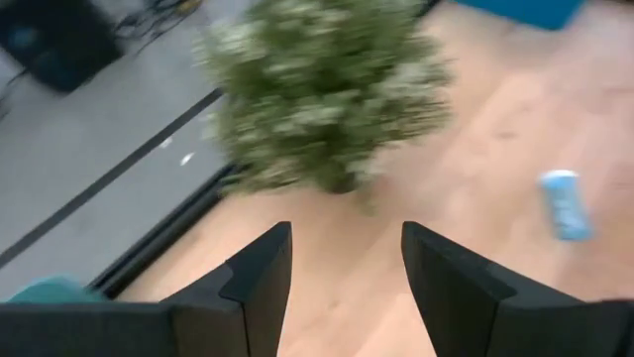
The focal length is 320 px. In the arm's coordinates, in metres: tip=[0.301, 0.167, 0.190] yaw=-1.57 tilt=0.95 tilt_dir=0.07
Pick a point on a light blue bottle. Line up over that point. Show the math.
Light blue bottle: pixel (569, 214)
Spot straight below the gripper: (355, 334)
Error right in the image ~ 0.197 m
Error up in the image ~ 0.091 m
Image right, in the arm's axes = (cos(yaw), sin(yaw)) = (cos(-1.57), sin(-1.57)) = (0.001, -1.000)
Image up, in the arm's axes = (-sin(yaw), cos(yaw)) = (1.000, 0.001)
Move = error right * image right + error up * image up = 0.197 * (0.001, -1.000) + 0.091 * (1.000, 0.001) = (0.091, -0.197) m
New position = tip + move = (0.301, 0.167) + (0.091, -0.197) = (0.392, -0.030) m
Length of the move = sqrt(0.091**2 + (-0.197)**2) = 0.217 m
Lined up already (within 0.02 m)? 0.217 >= 0.02, so no
